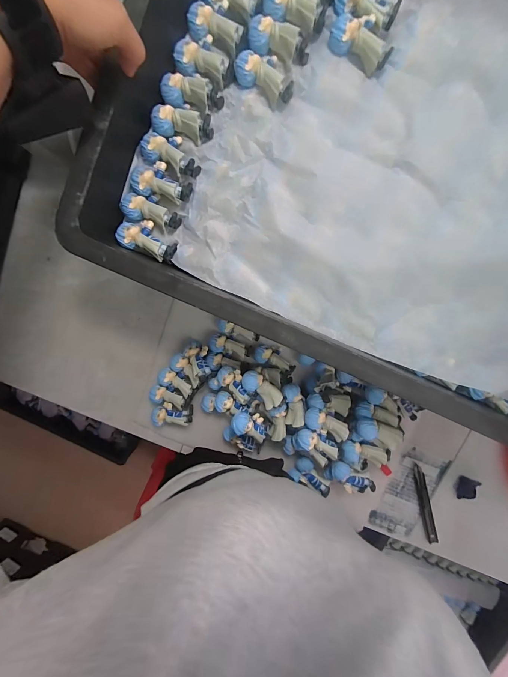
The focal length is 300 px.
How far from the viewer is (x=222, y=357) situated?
0.434m

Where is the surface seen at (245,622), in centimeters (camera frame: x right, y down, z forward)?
(-0.5, 14.3, 15.1)

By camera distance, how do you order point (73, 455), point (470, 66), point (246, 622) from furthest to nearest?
1. point (73, 455)
2. point (470, 66)
3. point (246, 622)

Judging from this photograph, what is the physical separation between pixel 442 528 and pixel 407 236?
0.453 meters

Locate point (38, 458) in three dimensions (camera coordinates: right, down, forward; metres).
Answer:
(-0.845, 0.470, 1.164)

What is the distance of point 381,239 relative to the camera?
321mm

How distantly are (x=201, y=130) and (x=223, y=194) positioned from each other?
0.063 metres

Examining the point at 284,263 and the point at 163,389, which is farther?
the point at 163,389

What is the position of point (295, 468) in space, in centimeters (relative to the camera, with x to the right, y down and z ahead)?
(6.4, 20.0, 46.3)

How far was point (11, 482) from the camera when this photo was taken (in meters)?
1.112

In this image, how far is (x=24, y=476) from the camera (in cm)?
113.5

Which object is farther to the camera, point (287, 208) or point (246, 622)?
point (287, 208)

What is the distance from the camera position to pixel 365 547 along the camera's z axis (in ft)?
0.764

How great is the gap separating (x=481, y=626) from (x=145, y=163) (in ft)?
3.927

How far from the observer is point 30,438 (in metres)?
1.151

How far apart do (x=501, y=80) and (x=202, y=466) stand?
1.809ft

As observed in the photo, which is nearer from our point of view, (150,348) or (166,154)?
(166,154)

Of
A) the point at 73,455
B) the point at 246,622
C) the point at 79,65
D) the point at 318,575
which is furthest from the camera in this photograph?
the point at 73,455

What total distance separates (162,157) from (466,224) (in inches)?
12.88

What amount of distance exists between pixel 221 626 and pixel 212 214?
330 millimetres

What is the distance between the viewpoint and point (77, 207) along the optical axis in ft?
0.903

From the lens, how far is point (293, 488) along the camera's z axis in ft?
0.947

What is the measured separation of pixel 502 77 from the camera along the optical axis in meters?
0.297
